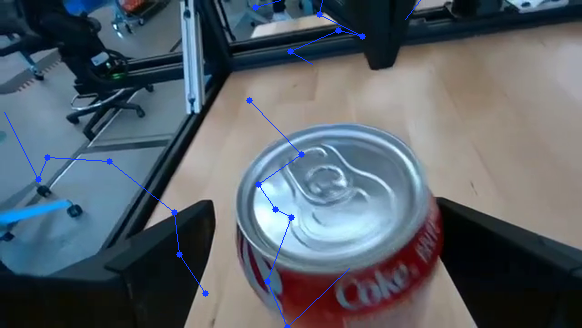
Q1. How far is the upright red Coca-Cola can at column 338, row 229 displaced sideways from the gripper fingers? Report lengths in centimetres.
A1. right 0.2

